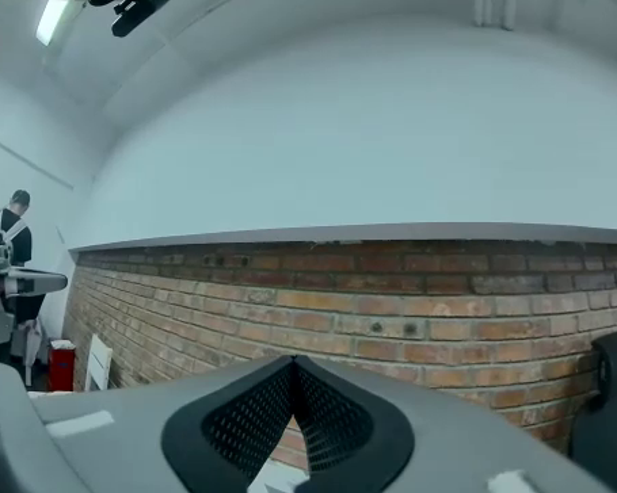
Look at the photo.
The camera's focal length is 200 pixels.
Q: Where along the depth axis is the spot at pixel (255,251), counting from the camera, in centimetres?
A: 70.1
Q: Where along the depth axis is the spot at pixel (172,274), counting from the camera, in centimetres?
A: 81.4
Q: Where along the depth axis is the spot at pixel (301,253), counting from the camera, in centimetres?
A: 63.8
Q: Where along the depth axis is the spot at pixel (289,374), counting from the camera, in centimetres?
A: 9.6
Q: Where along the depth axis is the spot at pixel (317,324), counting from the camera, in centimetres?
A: 54.1
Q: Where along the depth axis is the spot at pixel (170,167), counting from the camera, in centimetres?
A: 90.7
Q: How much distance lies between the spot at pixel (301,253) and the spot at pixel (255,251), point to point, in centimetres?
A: 17.7
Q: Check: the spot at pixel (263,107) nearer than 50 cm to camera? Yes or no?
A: No.
